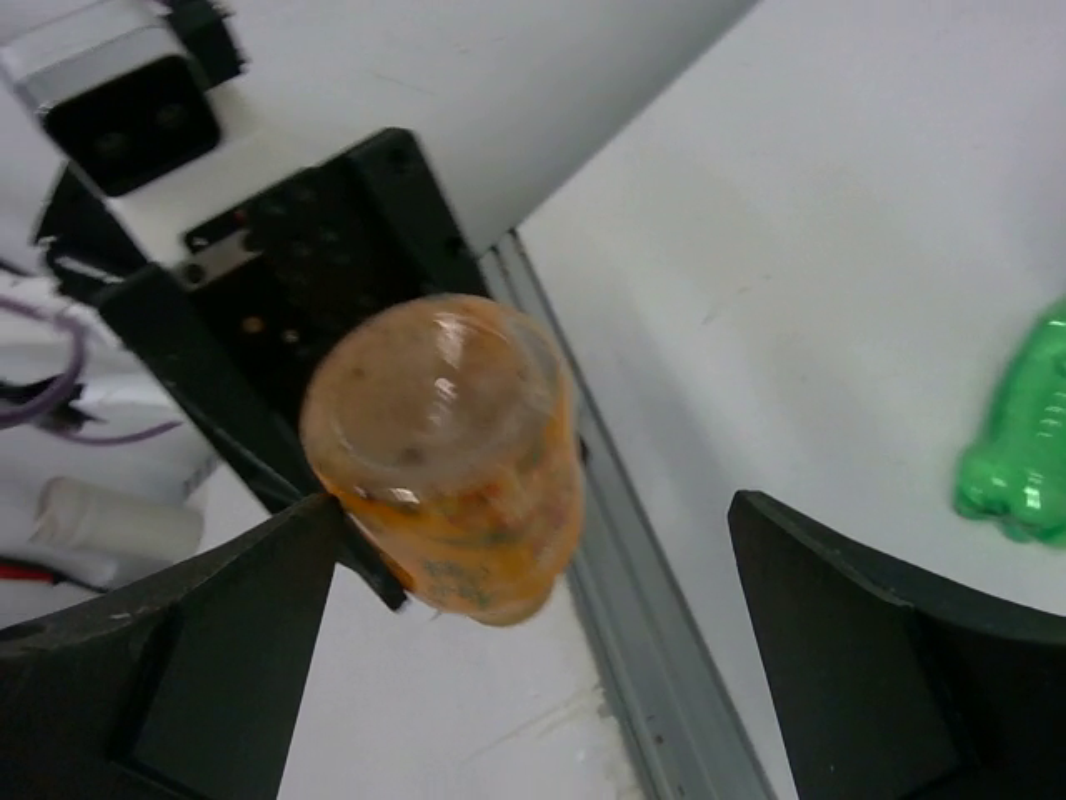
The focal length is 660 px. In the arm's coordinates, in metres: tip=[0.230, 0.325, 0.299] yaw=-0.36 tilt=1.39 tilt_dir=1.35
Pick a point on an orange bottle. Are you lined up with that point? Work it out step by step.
Orange bottle: pixel (438, 417)
Where the gripper would land if lowered vertically: (876, 654)
Offset right in the image ~ -0.017 m
Offset up in the image ~ 0.022 m
Image right, in the arm's axes = (cos(yaw), sin(yaw)) = (cos(-0.36), sin(-0.36)) = (0.936, -0.352)
Image up, in the arm's axes = (-sin(yaw), cos(yaw)) = (0.352, 0.936)
Move = offset right * image right + offset up * image up = -0.017 * (0.936, -0.352) + 0.022 * (0.352, 0.936) = (-0.008, 0.027) m
New position = tip + move = (0.230, 0.325) + (-0.008, 0.027) = (0.222, 0.352) m
Length of the move = sqrt((-0.008)**2 + 0.027**2) = 0.028 m
Lined up (within 0.02 m)? 0.028 >= 0.02, so no
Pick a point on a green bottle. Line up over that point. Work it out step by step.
Green bottle: pixel (1011, 470)
Where the gripper would land if lowered vertically: (876, 654)
Offset right in the image ~ 0.091 m
Offset up in the image ~ 0.072 m
Image right, in the arm's axes = (cos(yaw), sin(yaw)) = (cos(-0.36), sin(-0.36)) = (0.936, -0.352)
Image up, in the arm's axes = (-sin(yaw), cos(yaw)) = (0.352, 0.936)
Move = offset right * image right + offset up * image up = 0.091 * (0.936, -0.352) + 0.072 * (0.352, 0.936) = (0.111, 0.035) m
New position = tip + move = (0.230, 0.325) + (0.111, 0.035) = (0.341, 0.360) m
Length of the move = sqrt(0.111**2 + 0.035**2) = 0.116 m
Lined up before moving (within 0.02 m)? 0.116 >= 0.02, so no
